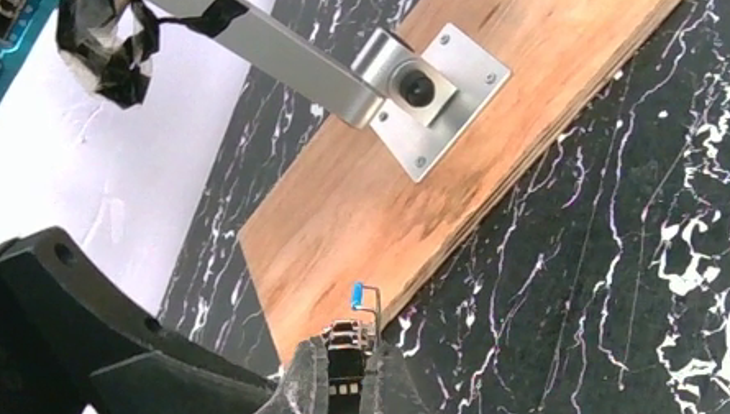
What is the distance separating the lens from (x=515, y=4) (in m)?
0.514

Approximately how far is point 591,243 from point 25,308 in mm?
296

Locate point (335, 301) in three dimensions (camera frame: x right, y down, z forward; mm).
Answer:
(-21, 70, 521)

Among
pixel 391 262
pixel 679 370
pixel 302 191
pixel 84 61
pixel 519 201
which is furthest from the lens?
pixel 302 191

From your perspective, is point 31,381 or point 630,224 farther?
point 630,224

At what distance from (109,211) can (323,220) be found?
12.74 inches

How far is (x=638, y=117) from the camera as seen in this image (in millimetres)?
407

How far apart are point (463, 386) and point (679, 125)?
0.190 meters

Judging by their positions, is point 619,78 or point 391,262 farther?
point 391,262

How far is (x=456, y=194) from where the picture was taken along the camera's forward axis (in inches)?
18.67

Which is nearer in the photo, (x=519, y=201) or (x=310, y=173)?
(x=519, y=201)

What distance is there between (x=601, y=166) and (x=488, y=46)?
14.6 centimetres

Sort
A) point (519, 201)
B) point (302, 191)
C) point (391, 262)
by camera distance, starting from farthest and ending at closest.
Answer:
point (302, 191), point (391, 262), point (519, 201)

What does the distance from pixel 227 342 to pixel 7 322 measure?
459mm

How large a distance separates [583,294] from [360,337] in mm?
270

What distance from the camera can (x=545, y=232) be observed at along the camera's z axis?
420 mm

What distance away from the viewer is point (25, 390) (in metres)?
0.182

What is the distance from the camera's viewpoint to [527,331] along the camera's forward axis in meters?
0.400

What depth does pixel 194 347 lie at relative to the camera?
0.206 meters

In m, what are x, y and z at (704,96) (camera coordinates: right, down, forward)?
(0.182, -0.059, 0.380)

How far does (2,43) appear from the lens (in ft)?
0.983

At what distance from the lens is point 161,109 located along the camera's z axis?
0.829 metres

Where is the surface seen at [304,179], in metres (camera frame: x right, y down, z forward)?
(-0.052, -0.022, 0.626)
